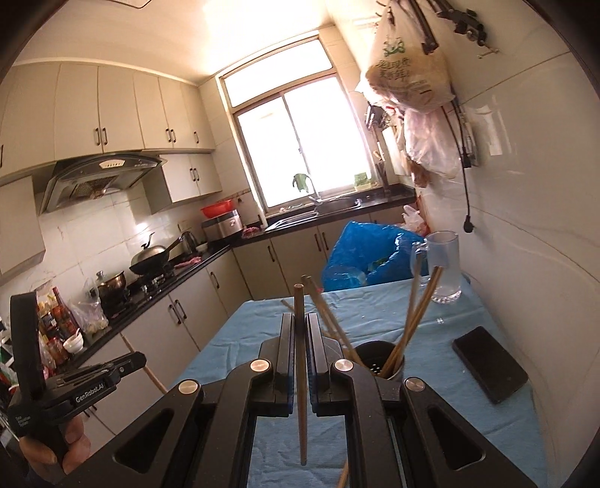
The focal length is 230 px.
How far away does the dark utensil cup at (379, 366) sit from the point where this was shot (centimetres)? Answer: Roughly 28.8 centimeters from the viewpoint.
how far away is the blue plastic bag at (360, 255) from the camera in this shot
Answer in centimetres. Answer: 88.0 centimeters from the camera.
delta depth point (262, 272) vs point (348, 389) (centimetres)? Answer: That's about 176.1 centimeters.
Quick one: depth of point (152, 182) (centimetres)? Answer: Somewhere near 156.2 centimeters.
Between the dark utensil cup at (379, 366) and the blue plastic bag at (360, 255), how far is it (centimetres)? Answer: Straight line: 63.0 centimeters.
